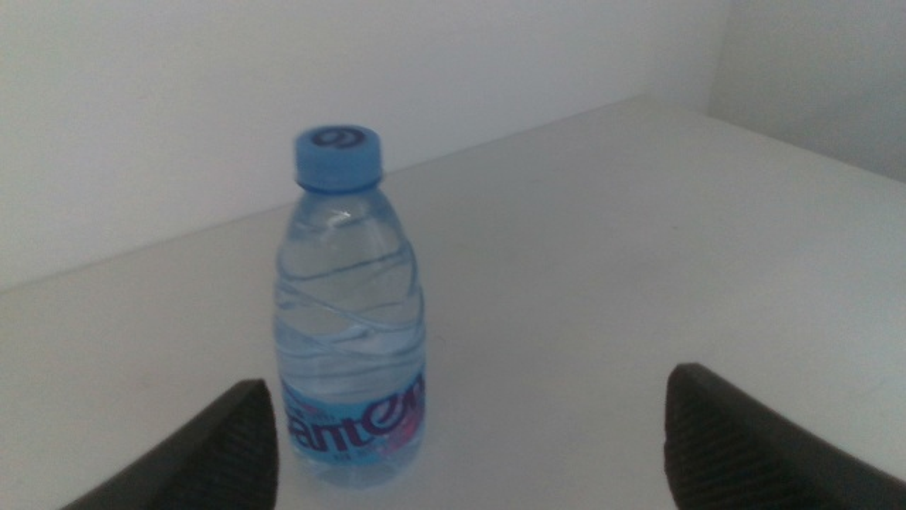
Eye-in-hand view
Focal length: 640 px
Moving straight along its axis, the tool tip reaches the level of the bottle at column 347, row 312 after 4in.
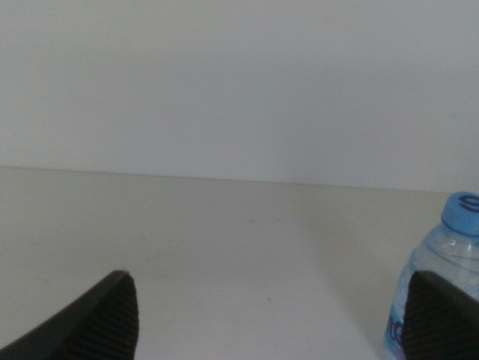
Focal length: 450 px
Moving straight along its axis, the tool tip reaches the level of the blue cap at column 469, row 212 after 6in.
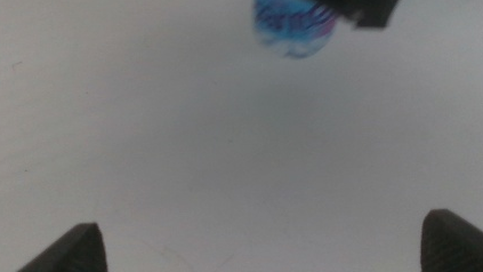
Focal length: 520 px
Moving straight along its axis, the tool tip reaches the level of the bottle at column 286, row 24 after 9in.
